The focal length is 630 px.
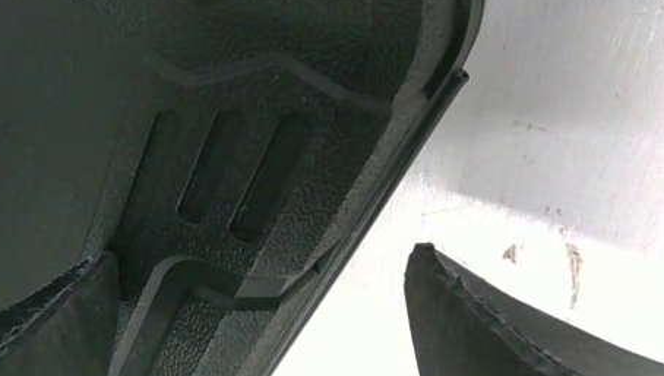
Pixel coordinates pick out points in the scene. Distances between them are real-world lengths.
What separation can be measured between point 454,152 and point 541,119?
24mm

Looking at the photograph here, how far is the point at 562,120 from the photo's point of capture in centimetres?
16.0

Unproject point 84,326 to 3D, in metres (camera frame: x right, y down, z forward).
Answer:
(-0.046, 0.026, 0.112)

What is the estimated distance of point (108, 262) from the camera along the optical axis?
0.423ft

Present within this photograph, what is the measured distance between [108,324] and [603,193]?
0.122m

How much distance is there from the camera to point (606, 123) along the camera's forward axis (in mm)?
157

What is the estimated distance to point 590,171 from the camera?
0.533 ft

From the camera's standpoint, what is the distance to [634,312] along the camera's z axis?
171mm

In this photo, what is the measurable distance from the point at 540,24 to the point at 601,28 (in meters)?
0.013

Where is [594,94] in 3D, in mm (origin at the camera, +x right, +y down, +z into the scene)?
(61, -22, 156)

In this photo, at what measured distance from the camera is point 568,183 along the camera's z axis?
165 mm

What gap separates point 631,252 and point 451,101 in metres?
0.059

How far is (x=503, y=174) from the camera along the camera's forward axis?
0.170 meters

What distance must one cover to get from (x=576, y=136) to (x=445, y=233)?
4.4 centimetres

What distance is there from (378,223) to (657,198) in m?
0.071

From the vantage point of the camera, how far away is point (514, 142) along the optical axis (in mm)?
167

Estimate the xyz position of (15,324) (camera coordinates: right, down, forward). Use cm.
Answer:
(-4.9, 2.1, 9.2)

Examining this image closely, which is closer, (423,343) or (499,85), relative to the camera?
(423,343)

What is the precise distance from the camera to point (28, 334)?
0.087 meters
